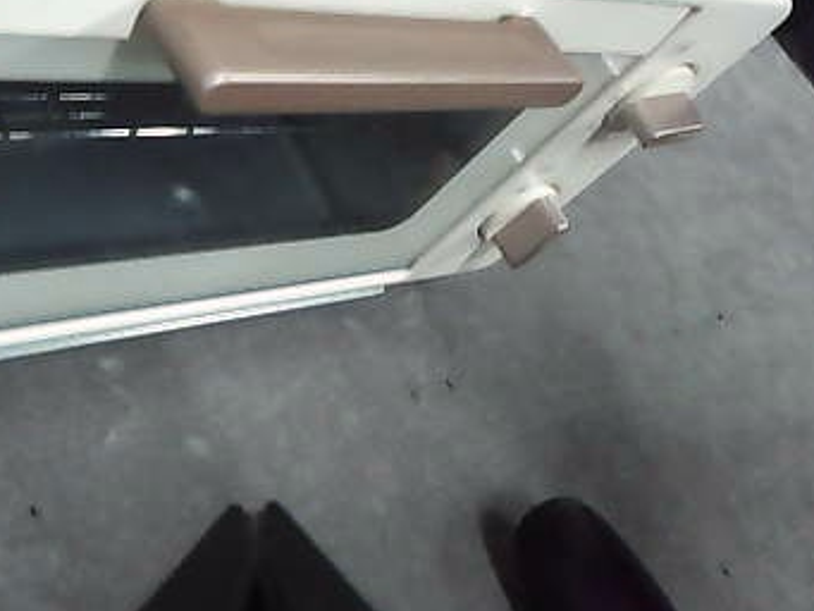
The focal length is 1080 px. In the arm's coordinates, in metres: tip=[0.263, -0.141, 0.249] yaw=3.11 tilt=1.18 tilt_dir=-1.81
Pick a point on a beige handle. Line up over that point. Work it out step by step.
Beige handle: at (242, 58)
Going straight down, the gripper lands: below the image
Error right in the image ≈ 0.008 m
Error up in the image ≈ 0.131 m
Image right, in the arm's axes = (cos(yaw), sin(yaw)) = (cos(3.11), sin(3.11)) = (-1.000, 0.032)
Image up, in the arm's axes = (-sin(yaw), cos(yaw)) = (-0.032, -1.000)
Move = error right · image right + error up · image up = 0.008 · (-1.000, 0.032) + 0.131 · (-0.032, -1.000) = (-0.012, -0.131) m
Target = tip + move = (0.263, -0.141) + (-0.012, -0.131) = (0.251, -0.272) m
Distance to move = √((-0.012)² + (-0.131)²) = 0.132 m
Already lined up (within 0.02 m)? 0.132 ≥ 0.02, so no
